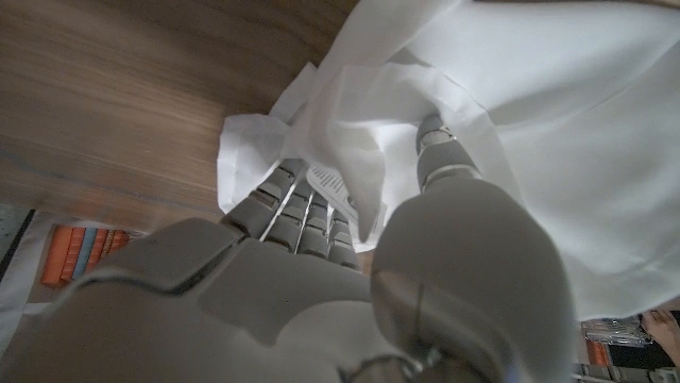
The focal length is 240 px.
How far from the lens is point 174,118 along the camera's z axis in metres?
0.163

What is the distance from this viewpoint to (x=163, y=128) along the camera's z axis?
17.3 cm

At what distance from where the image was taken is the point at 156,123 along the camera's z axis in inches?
6.68
